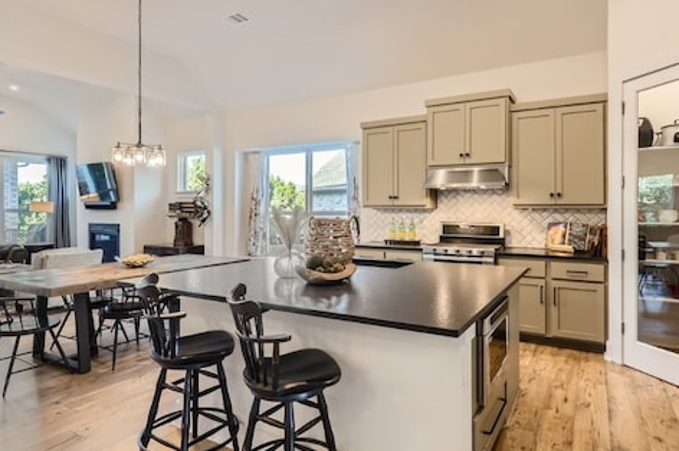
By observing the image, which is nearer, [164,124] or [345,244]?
[345,244]

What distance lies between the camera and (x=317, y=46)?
5.17 meters

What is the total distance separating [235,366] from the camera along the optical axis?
2.45 metres

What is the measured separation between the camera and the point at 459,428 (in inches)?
69.1

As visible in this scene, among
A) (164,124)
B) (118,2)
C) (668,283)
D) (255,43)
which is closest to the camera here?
(668,283)

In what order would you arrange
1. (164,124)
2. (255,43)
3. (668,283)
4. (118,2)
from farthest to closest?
(164,124)
(255,43)
(118,2)
(668,283)

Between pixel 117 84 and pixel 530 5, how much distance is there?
197 inches

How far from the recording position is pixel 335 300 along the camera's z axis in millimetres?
2020

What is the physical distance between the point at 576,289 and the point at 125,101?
25.3ft

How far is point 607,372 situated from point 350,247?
2.56 m

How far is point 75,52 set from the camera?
16.1 ft

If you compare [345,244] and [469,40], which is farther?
[469,40]

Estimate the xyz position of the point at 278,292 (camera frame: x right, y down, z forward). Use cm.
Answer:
(-31, 34, 221)

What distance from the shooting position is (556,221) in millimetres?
4469

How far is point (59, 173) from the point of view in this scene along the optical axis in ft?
29.9

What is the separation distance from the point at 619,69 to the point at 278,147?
4.60 m

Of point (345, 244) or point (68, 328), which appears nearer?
point (345, 244)

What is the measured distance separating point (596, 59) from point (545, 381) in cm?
325

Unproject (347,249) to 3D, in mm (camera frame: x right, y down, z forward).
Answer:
(49, 132, 2461)

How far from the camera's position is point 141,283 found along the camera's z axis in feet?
7.15

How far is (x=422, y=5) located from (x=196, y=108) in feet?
13.5

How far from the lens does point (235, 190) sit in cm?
714

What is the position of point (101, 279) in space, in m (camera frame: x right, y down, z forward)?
(-1.97, 0.44, 3.56)
